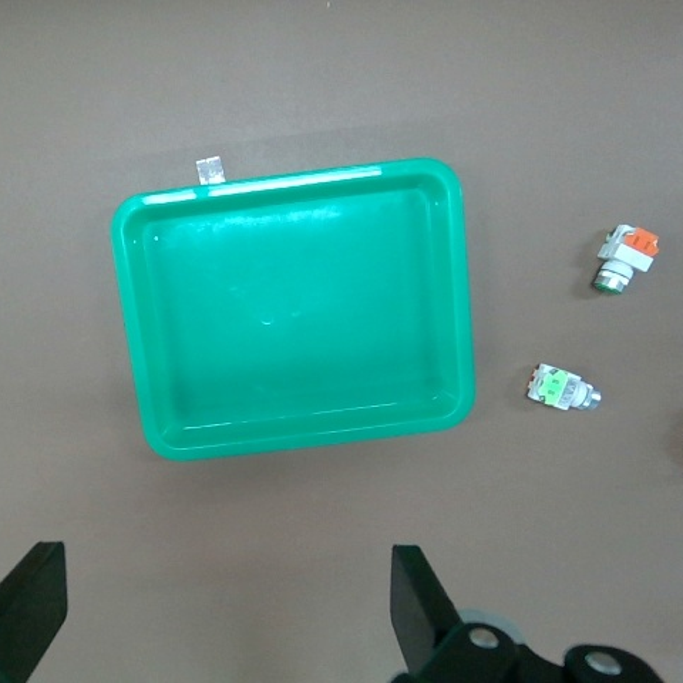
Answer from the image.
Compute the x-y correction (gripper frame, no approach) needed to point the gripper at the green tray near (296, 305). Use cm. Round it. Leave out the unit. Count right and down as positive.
4, -7
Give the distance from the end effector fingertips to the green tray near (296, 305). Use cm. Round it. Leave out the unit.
41
